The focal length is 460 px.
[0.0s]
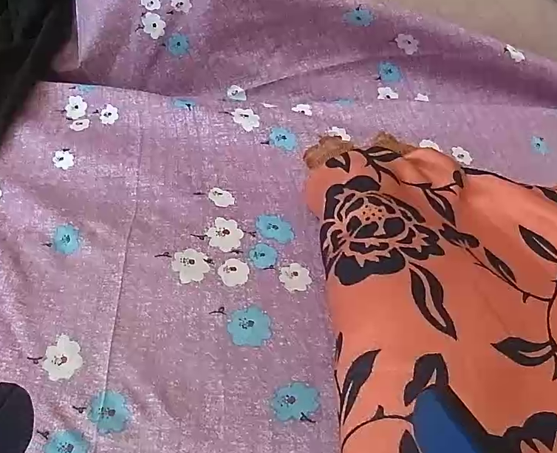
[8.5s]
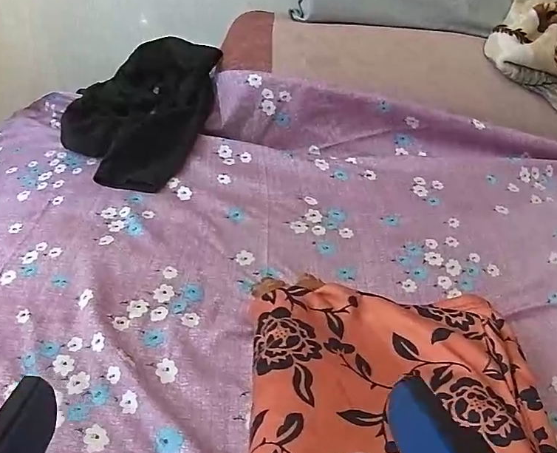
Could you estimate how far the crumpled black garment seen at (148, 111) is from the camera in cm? 72.9
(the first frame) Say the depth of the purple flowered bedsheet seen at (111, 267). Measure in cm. 25.4
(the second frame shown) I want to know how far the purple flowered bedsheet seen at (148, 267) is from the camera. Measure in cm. 50.9
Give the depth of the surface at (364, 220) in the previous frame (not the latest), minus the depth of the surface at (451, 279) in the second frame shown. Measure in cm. -28.6
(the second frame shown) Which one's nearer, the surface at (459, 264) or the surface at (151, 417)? surface at (151, 417)
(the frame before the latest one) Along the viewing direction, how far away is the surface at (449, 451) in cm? 8.7
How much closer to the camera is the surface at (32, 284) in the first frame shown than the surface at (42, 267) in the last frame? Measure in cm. 26.3
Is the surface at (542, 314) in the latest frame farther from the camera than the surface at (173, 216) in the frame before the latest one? Yes
